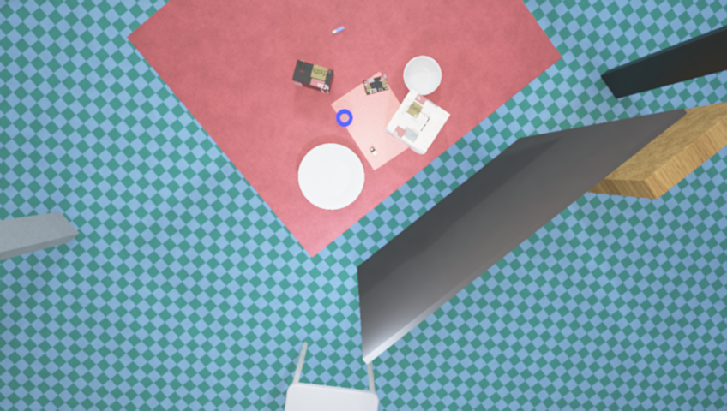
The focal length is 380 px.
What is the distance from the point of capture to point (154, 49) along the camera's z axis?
4.359ft

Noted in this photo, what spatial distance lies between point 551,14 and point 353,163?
1601 millimetres

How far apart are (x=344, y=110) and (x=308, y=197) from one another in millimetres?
337

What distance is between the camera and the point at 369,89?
1366 millimetres

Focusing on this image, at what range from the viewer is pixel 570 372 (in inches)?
91.68

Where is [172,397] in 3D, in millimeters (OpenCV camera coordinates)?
(-1137, 1148, 2255)

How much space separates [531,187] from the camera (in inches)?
54.75

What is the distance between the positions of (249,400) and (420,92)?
203.1 cm

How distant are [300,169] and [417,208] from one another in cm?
100.2

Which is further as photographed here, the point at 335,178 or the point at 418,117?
the point at 335,178

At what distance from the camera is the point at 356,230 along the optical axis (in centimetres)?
219.6

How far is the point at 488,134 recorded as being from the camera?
7.112 ft

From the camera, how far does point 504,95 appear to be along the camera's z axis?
54.60 inches

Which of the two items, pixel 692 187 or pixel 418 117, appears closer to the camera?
pixel 418 117

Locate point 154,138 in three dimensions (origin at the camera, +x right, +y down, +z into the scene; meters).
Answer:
(-1.162, -0.375, 2.105)

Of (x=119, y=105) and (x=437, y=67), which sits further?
(x=119, y=105)

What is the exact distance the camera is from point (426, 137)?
1304 millimetres

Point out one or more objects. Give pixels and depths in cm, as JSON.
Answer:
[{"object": "box", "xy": [417, 122], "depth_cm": 129.8}, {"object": "card", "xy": [375, 85], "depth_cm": 136.6}]
